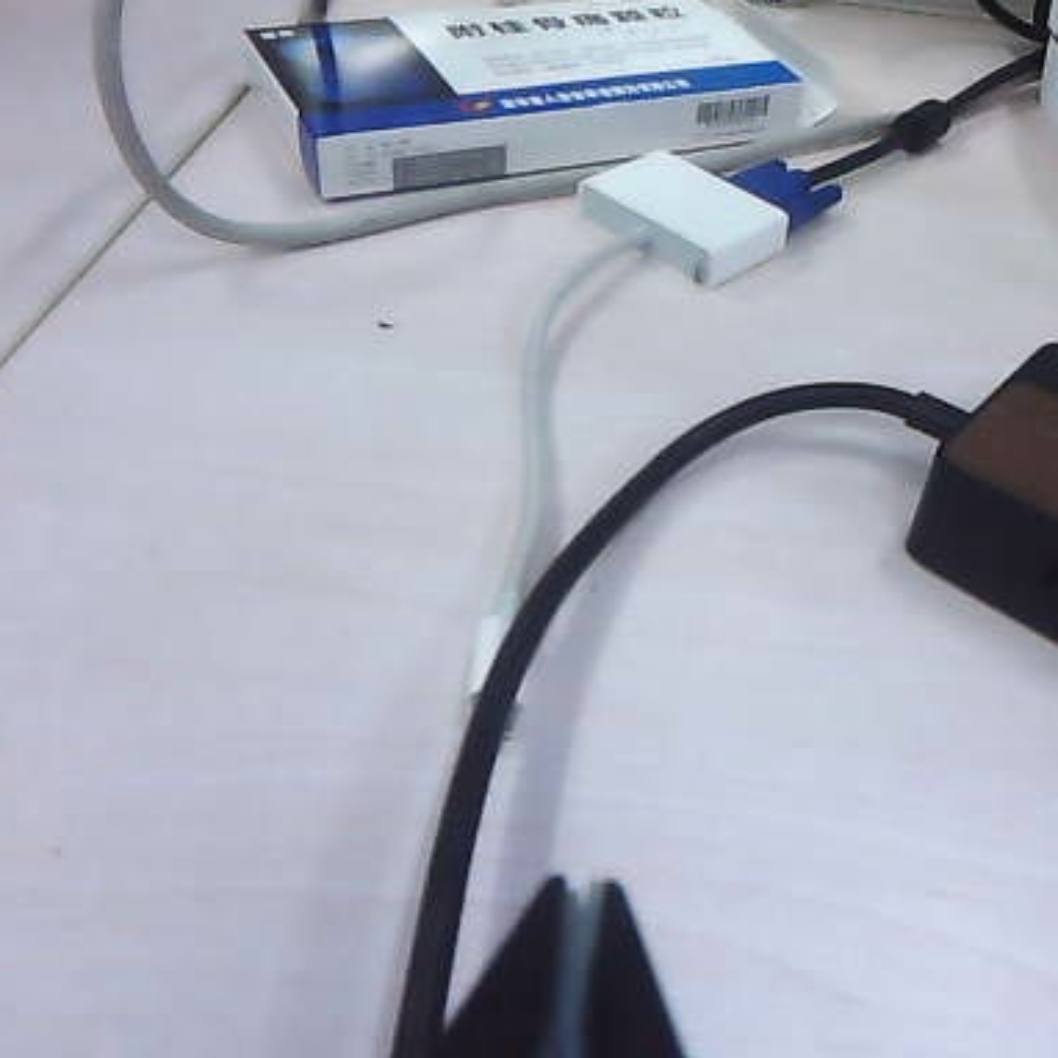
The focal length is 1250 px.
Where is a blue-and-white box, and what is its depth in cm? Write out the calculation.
Location: (419, 101)
Edges: (294, 114), (782, 63)
Span in the image = sqrt((782 - 294)**2 + (114 - 63)**2) = 491 px
Actual span ~ 18.5 cm
Depth = focal length * actual span / span in the image = 1250 * 18.5 / 491 = 47.1 cm
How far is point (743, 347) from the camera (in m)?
0.374
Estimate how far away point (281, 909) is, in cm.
22.1
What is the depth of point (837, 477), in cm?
32.9
